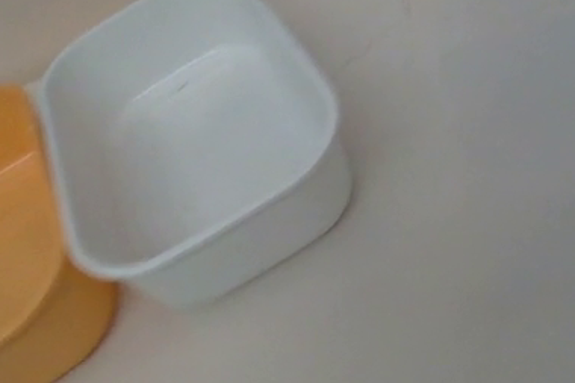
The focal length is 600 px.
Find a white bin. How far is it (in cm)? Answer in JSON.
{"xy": [198, 162], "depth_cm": 41.3}
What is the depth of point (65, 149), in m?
0.38
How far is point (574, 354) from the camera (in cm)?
26.8
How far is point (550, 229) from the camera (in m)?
0.30
